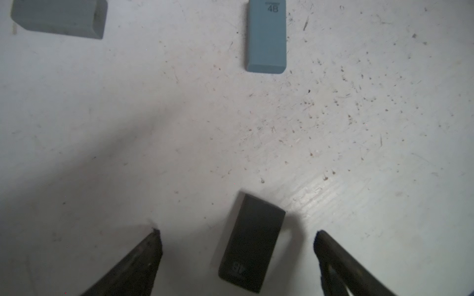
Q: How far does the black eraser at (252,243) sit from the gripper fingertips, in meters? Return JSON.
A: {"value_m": 0.009}
